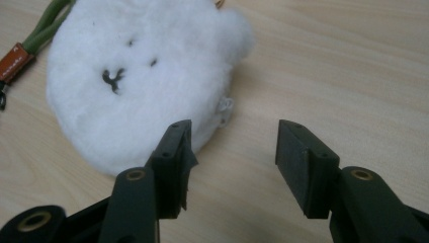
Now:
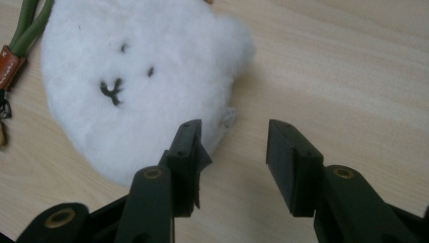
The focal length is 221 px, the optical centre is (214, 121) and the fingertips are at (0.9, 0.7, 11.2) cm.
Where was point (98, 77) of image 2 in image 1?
[102, 64]
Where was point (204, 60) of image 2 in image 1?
[206, 48]
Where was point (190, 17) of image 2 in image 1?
[197, 10]
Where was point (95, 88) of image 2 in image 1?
[97, 74]
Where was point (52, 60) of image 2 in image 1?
[61, 48]
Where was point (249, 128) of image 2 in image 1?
[246, 124]
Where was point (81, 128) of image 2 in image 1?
[75, 109]
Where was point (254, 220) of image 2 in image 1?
[247, 221]
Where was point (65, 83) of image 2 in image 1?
[68, 69]
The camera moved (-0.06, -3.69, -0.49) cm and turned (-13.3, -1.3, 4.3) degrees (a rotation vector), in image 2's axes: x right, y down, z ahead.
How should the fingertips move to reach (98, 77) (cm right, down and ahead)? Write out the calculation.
Match in image 1: (102, 64)
Lens distortion: small
Corrected for the turn = (102, 64) rotated by (13.3, 1.3, -4.3) degrees = (92, 15)
Disparity in y = 15 - 77 = -62 px
Pixels from centre = 15 - 121 = -106 px
Depth = (focal length * move down - pixels from centre * move ahead) / disparity = (221 * (-3.69) - (-106) * (-0.49)) / (-62) = (-815.49 - 51.94) / (-62) = -867.43 / (-62) = 14.0 cm
Right of the camera = (x - centre x) * depth / focal length = (98 - 214) * 14.0 / 221 = -7.3 cm
Down from the camera = (y - centre y) * depth / focal length = (77 - 121) * 14.0 / 221 = -2.8 cm
Offset = (right, down, depth) - fingertips = (-7.3, -2.8, 14.0) - (0.9, 0.7, 11.2) = (-8.2, -3.5, 2.8) cm
Between the fingers? no
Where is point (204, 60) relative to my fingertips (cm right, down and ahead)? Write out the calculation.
Match in image 1: (206, 48)
Lens distortion: small
Corrected for the turn = (206, 48) rotated by (13.3, 1.3, -4.3) degrees = (202, -14)
Disparity in y = -14 - 60 = -74 px
Pixels from centre = -14 - 121 = -135 px
Depth = (focal length * move down - pixels from centre * move ahead) / disparity = (221 * (-3.69) - (-135) * (-0.49)) / (-74) = (-815.49 - 66.15) / (-74) = -881.64 / (-74) = 11.9 cm
Right of the camera = (x - centre x) * depth / focal length = (204 - 214) * 11.9 / 221 = -0.5 cm
Down from the camera = (y - centre y) * depth / focal length = (60 - 121) * 11.9 / 221 = -3.3 cm
Offset = (right, down, depth) - fingertips = (-0.5, -3.3, 11.9) - (0.9, 0.7, 11.2) = (-1.4, -4.0, 0.7) cm
Between the fingers? no
